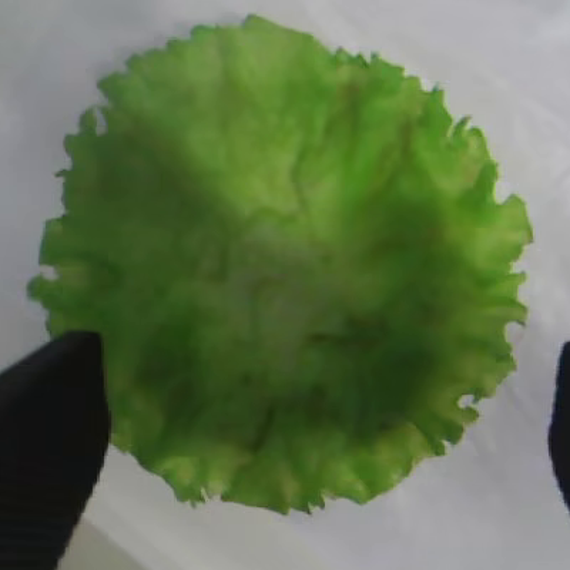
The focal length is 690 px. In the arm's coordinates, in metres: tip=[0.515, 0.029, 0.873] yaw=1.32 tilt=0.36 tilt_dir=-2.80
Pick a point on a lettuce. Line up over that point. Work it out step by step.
Lettuce: pixel (284, 242)
Where the gripper would land: (372, 324)
Error right in the picture ≈ -0.021 m
Error up in the picture ≈ 0.018 m
Picture right, in the arm's axes = (cos(yaw), sin(yaw)) = (cos(1.32), sin(1.32)) = (0.248, 0.969)
Picture up, in the arm's axes = (-sin(yaw), cos(yaw)) = (-0.969, 0.248)
Move = error right × picture right + error up × picture up = -0.021 × (0.248, 0.969) + 0.018 × (-0.969, 0.248) = (-0.023, -0.016) m
Goal = tip + move = (0.515, 0.029) + (-0.023, -0.016) = (0.492, 0.013) m
Length of the move = √((-0.023)² + (-0.016)²) = 0.028 m
Lined up before the move (within 0.02 m)? 0.028 ≥ 0.02, so no
